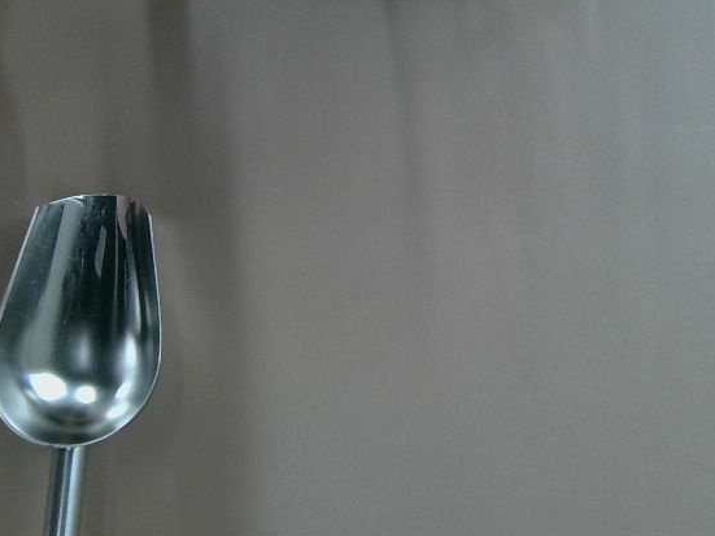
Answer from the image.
Depth estimate for pixel 101,9, please.
A) 37 centimetres
B) 59 centimetres
Answer: A
What depth would a depth sensor at the camera report for pixel 12,82?
A) 62 centimetres
B) 37 centimetres
Answer: B
How far from the camera would you say pixel 75,165 is?
A) 37 centimetres
B) 17 centimetres
Answer: A
Give an estimate of the distance between pixel 75,165 and pixel 101,9.
A) 5 centimetres
B) 10 centimetres
C) 35 centimetres
D) 19 centimetres
Answer: B
What's the 3D distance pixel 322,362 to pixel 12,82?
A) 26 centimetres
B) 13 centimetres
Answer: A
